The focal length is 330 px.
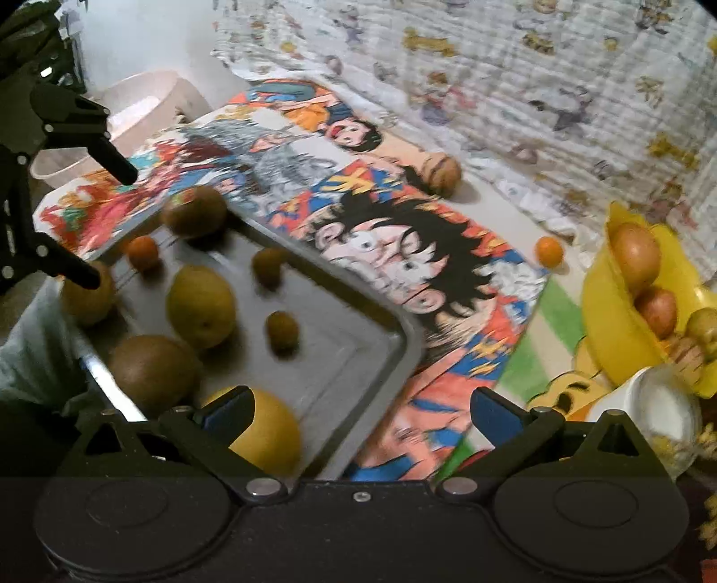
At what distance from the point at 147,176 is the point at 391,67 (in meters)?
0.345

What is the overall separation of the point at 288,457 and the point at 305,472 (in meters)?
0.030

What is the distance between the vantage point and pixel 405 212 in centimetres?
34.1

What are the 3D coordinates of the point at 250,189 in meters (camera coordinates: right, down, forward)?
(-0.122, -0.129, 0.335)

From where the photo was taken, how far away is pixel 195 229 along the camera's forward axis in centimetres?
27.3

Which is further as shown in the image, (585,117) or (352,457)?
(585,117)

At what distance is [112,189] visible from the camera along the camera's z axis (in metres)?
0.317

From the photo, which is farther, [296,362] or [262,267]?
[262,267]

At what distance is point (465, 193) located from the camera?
38.4 cm

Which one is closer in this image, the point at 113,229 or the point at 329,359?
the point at 329,359

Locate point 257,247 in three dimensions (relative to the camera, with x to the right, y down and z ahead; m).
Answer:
(-0.096, -0.056, 0.295)

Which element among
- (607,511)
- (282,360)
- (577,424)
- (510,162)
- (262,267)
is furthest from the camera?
(510,162)

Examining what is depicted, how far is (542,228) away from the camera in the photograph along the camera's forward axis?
372mm

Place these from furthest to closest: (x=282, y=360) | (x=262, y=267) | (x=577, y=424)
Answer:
(x=262, y=267)
(x=282, y=360)
(x=577, y=424)

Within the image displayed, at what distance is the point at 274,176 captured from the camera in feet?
1.161

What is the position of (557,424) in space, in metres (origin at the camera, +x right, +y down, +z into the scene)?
(0.052, 0.031, 0.075)

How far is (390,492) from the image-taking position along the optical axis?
5.5 cm

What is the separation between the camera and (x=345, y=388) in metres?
0.237

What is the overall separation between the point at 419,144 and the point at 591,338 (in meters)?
0.323

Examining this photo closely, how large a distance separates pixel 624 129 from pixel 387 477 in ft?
1.289

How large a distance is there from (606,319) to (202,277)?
328 millimetres

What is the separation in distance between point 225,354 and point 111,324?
0.383ft

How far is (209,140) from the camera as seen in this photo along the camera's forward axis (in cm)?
37.3
